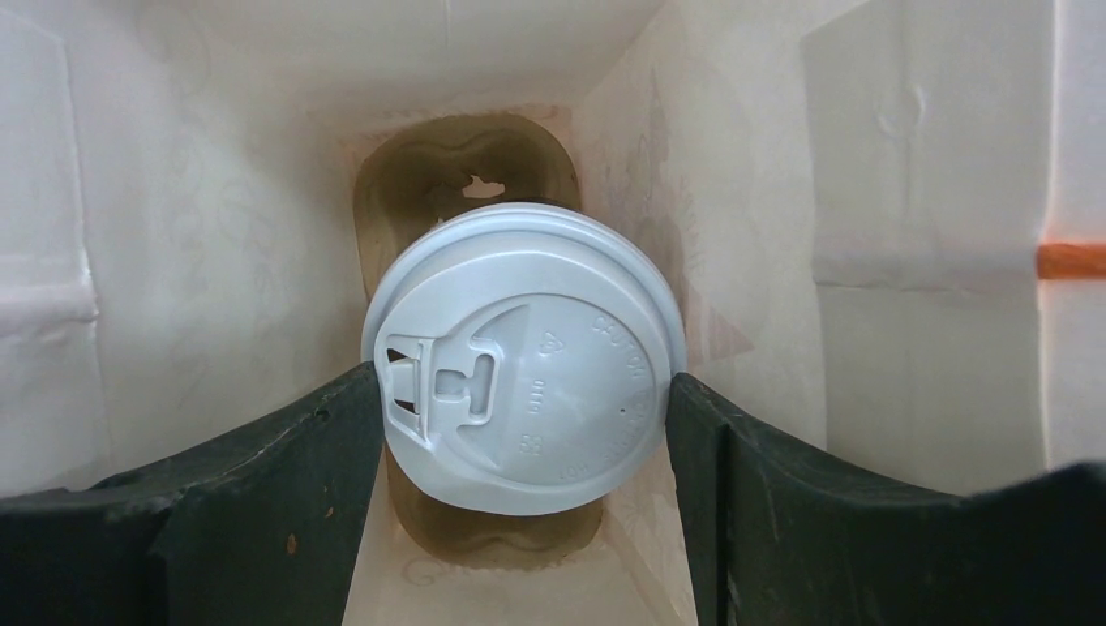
The camera is separated from the white lid at pixel (523, 312) by 5.2 inches.
The white lid at pixel (523, 312) is approximately 3.0 inches in width.
